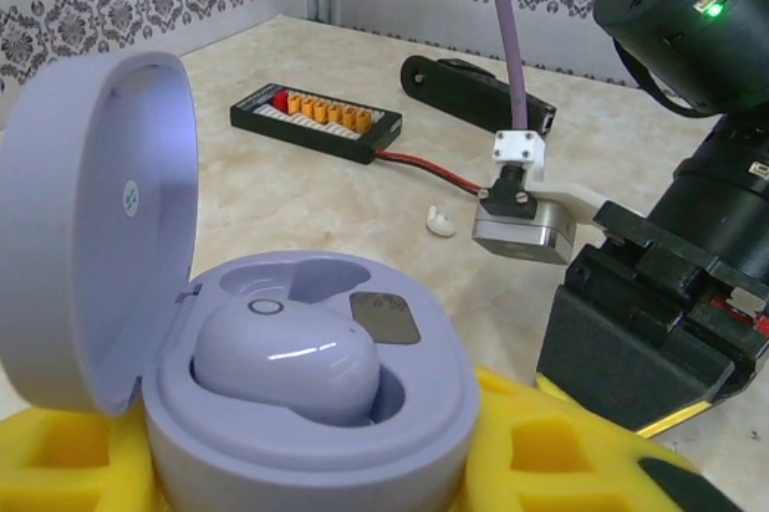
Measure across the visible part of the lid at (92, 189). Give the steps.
Physical size ≈ 3.8 cm
Opposite edges: (81, 409), (99, 55)
Size in pixels = √((99 - 81)² + (409 - 55)²) = 354 px
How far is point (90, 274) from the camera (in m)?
0.068
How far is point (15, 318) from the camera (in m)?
0.052
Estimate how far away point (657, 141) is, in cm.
49.4
